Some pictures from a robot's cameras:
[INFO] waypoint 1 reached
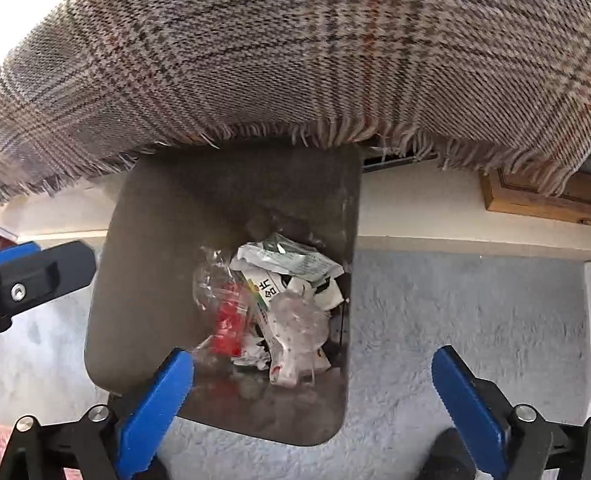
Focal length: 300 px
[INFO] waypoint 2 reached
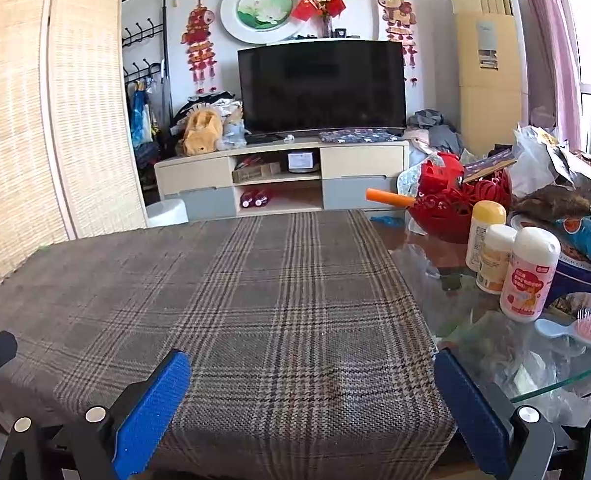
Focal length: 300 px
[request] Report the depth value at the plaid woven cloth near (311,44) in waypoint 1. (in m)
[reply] Approximately 0.115 m.
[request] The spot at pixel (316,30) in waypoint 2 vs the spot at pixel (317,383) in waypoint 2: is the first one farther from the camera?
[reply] Yes.
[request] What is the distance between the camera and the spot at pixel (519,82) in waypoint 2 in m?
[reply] 1.221 m or so.
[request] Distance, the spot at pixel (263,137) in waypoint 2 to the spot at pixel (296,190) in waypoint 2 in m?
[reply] 0.413 m or so.
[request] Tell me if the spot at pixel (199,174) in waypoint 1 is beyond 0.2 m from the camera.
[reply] Yes.
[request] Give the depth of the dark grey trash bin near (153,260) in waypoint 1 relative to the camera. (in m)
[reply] Close to 0.250 m.
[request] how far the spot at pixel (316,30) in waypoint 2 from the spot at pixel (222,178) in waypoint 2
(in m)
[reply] My estimate is 1.240 m.
